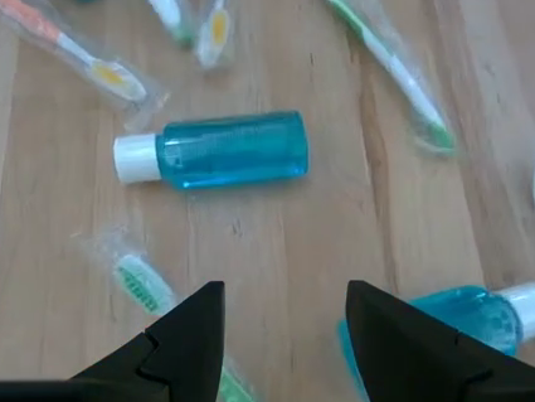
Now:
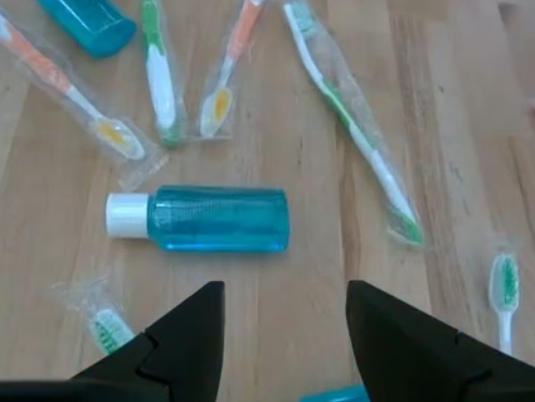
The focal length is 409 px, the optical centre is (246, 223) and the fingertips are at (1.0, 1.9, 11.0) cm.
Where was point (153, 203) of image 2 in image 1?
[161, 143]
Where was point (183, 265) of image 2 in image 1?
[201, 202]
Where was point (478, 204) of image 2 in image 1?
[515, 99]
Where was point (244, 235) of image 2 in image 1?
[261, 163]
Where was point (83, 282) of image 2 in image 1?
[103, 230]
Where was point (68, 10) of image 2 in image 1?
out of view
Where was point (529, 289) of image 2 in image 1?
out of view
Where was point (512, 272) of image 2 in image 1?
out of view
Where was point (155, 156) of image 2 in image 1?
[157, 94]
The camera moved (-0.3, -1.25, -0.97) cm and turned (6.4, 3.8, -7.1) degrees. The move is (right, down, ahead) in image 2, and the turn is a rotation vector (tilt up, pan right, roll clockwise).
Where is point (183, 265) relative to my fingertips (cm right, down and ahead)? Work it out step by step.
In image 1: (201, 202)
Lens distortion: small
With the camera's turn undone = (201, 202) rotated by (-6.4, -3.8, 7.1) degrees = (173, 241)
Shift in y = 241 - 265 = -24 px
Pixels from centre = 241 - 223 = 18 px
Depth = (focal length · move down - pixels from centre · move ahead) / shift = (409 · (-1.25) - 18 · (-0.97)) / (-24) = (-511.25 - (-17.46)) / (-24) = -493.79 / (-24) = 20.6 cm
Right of the camera = (x - centre x) · depth / focal length = (183 - 246) · 20.6 / 409 = -3.2 cm
Down from the camera = (y - centre y) · depth / focal length = (265 - 223) · 20.6 / 409 = 2.1 cm
Offset = (right, down, depth) - fingertips = (-3.2, 2.1, 20.6) - (1.0, 1.9, 11.0) = (-4.2, 0.2, 9.6) cm
Between the fingers? no
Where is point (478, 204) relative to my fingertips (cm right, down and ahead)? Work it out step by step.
In image 1: (515, 99)
Lens distortion: small
With the camera's turn undone = (515, 99) rotated by (-6.4, -3.8, 7.1) degrees = (482, 181)
Shift in y = 181 - 204 = -23 px
Pixels from centre = 181 - 223 = -42 px
Depth = (focal length · move down - pixels from centre · move ahead) / shift = (409 · (-1.25) - (-42) · (-0.97)) / (-23) = (-511.25 - 40.74) / (-23) = -551.99 / (-23) = 24.0 cm
Right of the camera ≈ 13.8 cm
Down from the camera ≈ -1.1 cm
Offset = (right, down, depth) - fingertips = (13.8, -1.1, 24.0) - (1.0, 1.9, 11.0) = (12.8, -3.0, 13.0) cm
Between the fingers? no
